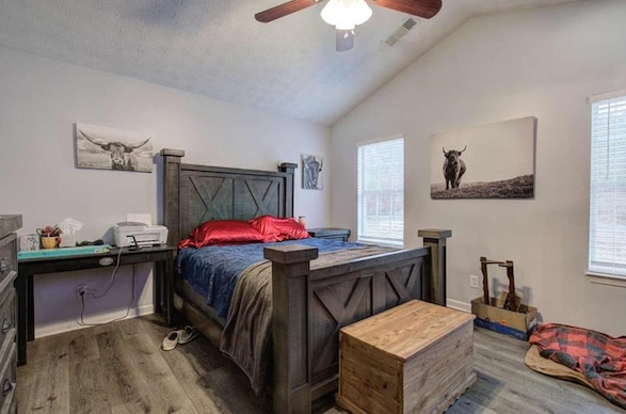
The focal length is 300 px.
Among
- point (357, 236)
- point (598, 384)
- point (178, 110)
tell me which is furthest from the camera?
point (357, 236)

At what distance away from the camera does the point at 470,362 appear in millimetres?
1961

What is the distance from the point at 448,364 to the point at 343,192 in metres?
3.17

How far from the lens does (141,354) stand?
236 centimetres

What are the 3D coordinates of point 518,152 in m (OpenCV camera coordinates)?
(1.96, -0.52, 2.82)

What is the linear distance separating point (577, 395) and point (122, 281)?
3.84 meters

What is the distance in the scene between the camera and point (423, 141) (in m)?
3.59

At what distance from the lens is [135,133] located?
3.12 metres

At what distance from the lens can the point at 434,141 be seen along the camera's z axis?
3456 mm

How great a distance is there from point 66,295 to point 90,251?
618 mm

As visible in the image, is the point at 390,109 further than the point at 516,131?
Yes

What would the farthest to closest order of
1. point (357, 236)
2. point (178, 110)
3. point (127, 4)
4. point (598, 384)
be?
point (357, 236), point (178, 110), point (127, 4), point (598, 384)

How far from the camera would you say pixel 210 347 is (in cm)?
249

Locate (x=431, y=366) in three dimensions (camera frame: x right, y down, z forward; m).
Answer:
(0.65, 0.87, 1.60)

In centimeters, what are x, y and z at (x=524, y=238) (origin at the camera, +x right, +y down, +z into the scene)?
(203, 30, 282)

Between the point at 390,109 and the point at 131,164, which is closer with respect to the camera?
the point at 131,164

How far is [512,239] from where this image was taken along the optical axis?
2903 mm

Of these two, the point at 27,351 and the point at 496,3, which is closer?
the point at 27,351

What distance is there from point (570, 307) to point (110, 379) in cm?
366

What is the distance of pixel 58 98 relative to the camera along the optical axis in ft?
9.02

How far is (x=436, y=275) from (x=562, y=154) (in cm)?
157

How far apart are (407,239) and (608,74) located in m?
2.37

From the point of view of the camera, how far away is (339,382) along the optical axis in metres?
1.77
